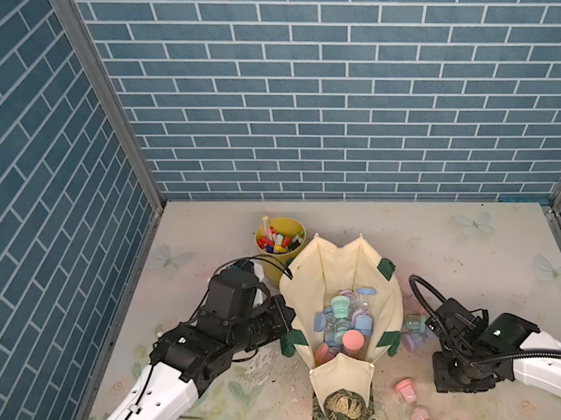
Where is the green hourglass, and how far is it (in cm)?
(340, 303), 92.8 cm
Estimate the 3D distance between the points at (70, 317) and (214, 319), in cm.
48.7
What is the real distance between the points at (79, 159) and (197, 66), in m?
0.328
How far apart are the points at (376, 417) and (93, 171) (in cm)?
82.6
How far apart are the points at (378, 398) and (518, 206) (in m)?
0.727
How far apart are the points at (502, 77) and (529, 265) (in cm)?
47.7
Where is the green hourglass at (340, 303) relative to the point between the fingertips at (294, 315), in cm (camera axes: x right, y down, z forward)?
8.5, 0.2, 14.8
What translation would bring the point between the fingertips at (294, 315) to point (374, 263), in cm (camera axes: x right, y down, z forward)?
15.4, -9.0, 8.1
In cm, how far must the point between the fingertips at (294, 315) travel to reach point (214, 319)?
22.5
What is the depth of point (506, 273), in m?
1.087
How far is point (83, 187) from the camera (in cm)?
92.0
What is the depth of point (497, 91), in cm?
100.3
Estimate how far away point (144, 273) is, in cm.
107.3
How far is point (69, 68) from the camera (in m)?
0.877
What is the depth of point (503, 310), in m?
1.008
